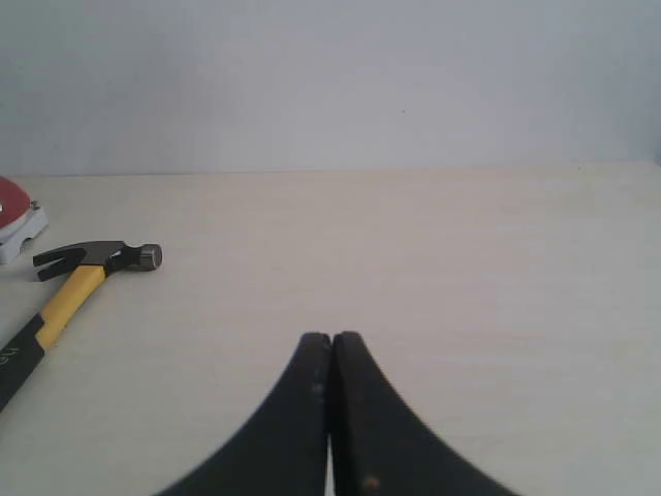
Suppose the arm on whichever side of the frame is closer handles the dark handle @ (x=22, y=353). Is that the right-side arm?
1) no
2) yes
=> 1)
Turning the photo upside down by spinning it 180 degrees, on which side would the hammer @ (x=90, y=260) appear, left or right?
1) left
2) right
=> 2)
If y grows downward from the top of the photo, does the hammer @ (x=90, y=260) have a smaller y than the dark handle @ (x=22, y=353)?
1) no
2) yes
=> 2)
